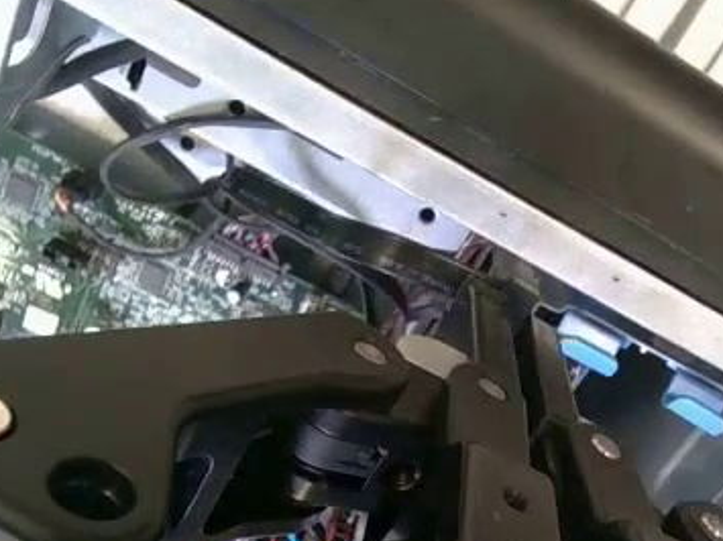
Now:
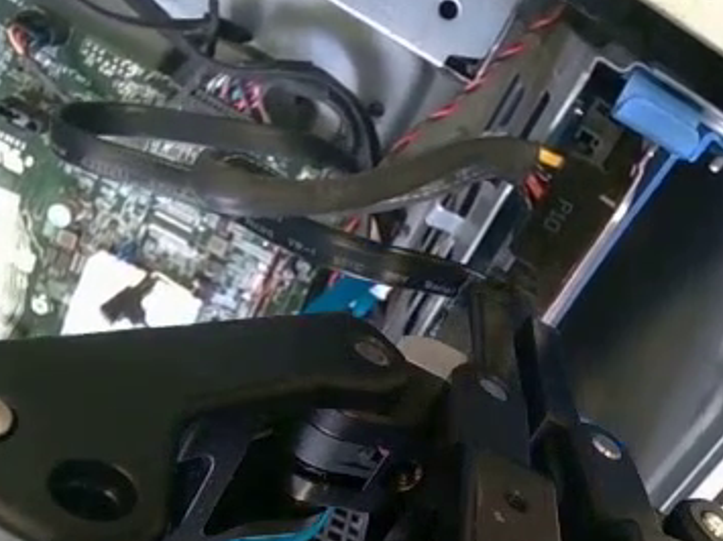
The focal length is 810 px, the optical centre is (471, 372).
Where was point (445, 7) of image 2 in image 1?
[424, 212]
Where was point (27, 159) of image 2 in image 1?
[66, 287]
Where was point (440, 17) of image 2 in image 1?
[421, 218]
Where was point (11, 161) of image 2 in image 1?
[52, 289]
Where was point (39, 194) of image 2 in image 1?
[76, 315]
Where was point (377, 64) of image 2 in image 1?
hidden
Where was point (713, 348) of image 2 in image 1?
[649, 485]
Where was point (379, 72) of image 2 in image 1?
hidden
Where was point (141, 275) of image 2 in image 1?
hidden
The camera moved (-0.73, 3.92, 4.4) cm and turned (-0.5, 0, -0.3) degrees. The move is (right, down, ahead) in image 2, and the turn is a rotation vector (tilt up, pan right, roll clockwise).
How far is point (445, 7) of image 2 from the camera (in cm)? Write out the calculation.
In image 1: (424, 212)
Lens distortion: small
With the camera's turn undone = (424, 212) rotated by (0.5, 0, 0.3) degrees = (425, 204)
Disparity in y = 204 - 7 = 197 px
Pixels from centre = 204 - 372 = -168 px
Depth = (focal length · move down - pixels from centre · move ahead) / disparity = (810 · 3.92 - (-168) · 4.4) / 197 = (3175.2 - (-739.2)) / 197 = 3914.4 / 197 = 19.9 cm
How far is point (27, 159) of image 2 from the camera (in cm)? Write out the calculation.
In image 1: (66, 287)
Lens distortion: small
With the camera's turn undone = (66, 287) rotated by (0.5, 0, 0.3) degrees = (66, 278)
Disparity in y = 278 - 159 = 119 px
Pixels from centre = 278 - 372 = -94 px
Depth = (focal length · move down - pixels from centre · move ahead) / disparity = (810 · 3.92 - (-94) · 4.4) / 119 = (3175.2 - (-413.6)) / 119 = 3588.8 / 119 = 30.2 cm
